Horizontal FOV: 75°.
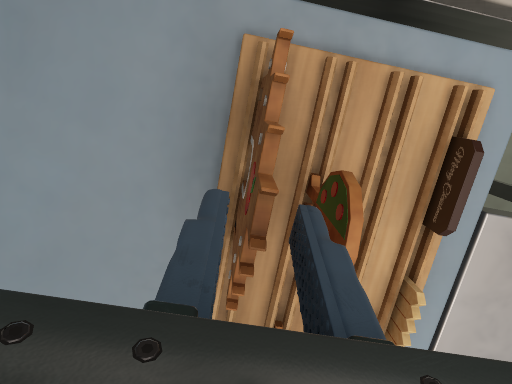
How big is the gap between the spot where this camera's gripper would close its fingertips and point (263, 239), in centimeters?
1.1

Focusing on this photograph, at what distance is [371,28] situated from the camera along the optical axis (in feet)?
0.88

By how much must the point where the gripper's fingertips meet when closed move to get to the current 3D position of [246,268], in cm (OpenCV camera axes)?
(-0.7, 2.9, 2.4)

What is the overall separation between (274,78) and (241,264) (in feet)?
0.32

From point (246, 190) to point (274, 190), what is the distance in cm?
8.5

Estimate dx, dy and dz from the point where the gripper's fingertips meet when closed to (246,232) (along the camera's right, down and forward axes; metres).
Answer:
(-0.007, 0.010, 0.024)

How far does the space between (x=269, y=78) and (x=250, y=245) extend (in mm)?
103

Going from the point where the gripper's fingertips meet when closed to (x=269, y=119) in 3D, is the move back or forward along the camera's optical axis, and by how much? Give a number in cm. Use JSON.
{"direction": "forward", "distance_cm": 2.9}

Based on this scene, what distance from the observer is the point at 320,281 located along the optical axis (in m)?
0.10

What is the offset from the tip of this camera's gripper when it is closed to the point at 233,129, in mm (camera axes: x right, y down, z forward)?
(-21, -63, 124)

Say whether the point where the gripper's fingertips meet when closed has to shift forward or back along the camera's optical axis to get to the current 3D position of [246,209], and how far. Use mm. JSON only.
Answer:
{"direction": "forward", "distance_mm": 37}

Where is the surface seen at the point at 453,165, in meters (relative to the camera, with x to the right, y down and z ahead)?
(0.160, -0.022, 0.271)

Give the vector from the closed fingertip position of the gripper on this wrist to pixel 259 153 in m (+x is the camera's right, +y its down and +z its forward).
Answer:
(0.000, -0.031, 0.023)

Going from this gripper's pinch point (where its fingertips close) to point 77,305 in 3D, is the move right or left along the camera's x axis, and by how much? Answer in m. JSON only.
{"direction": "left", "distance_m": 0.034}

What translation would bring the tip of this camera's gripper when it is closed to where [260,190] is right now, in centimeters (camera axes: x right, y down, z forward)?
(0.0, -1.2, -1.1)

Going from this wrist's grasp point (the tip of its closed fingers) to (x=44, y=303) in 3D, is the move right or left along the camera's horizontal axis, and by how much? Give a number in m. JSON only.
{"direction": "left", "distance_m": 0.039}

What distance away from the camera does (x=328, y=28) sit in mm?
267

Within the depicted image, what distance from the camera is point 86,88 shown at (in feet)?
0.89

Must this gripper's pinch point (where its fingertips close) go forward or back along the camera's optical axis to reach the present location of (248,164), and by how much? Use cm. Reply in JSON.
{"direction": "forward", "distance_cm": 13.3}

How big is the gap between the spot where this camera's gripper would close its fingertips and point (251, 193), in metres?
0.03
